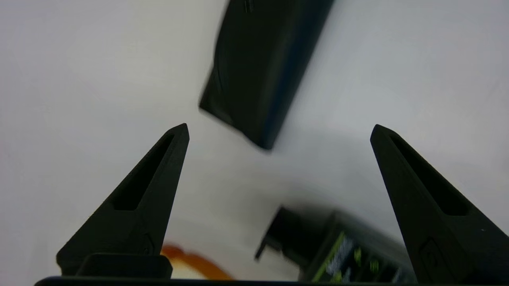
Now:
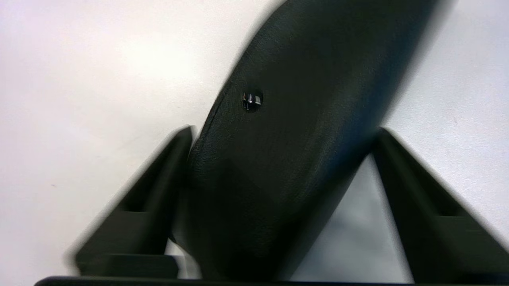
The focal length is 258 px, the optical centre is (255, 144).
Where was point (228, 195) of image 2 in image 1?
[252, 91]
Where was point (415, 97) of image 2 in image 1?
[354, 15]
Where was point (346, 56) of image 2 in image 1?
out of view
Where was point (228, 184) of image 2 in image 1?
[250, 85]
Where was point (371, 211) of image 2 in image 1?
[338, 91]
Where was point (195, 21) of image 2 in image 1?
out of view
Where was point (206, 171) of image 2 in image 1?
[236, 81]
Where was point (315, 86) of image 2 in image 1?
[288, 17]
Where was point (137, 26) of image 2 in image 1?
[157, 10]
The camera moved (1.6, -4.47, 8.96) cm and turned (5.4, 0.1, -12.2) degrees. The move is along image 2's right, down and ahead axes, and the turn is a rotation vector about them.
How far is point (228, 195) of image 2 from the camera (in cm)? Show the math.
Same point in image 1: (252, 91)
Lens distortion: small
Corrected for the turn = (252, 91) rotated by (-5.4, -0.1, 12.2) degrees = (260, 116)
Shift in y = 116 - 195 = -79 px
Pixels from centre = 116 - 144 = -28 px
Depth = (focal length * move down - pixels from centre * move ahead) / shift = (258 * (-4.47) - (-28) * 8.96) / (-79) = (-1153.26 - (-250.88)) / (-79) = -902.38 / (-79) = 11.4 cm
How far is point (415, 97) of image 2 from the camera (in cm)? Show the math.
Same point in image 1: (354, 15)
Lens distortion: small
Corrected for the turn = (354, 15) rotated by (-5.4, -0.1, 12.2) degrees = (371, 66)
Shift in x = 371 - 415 = -44 px
Pixels from centre = 371 - 255 = 116 px
Depth = (focal length * move right - pixels from centre * move ahead) / shift = (258 * 1.6 - 116 * 8.96) / (-44) = (412.8 - 1039.36) / (-44) = -626.56 / (-44) = 14.2 cm
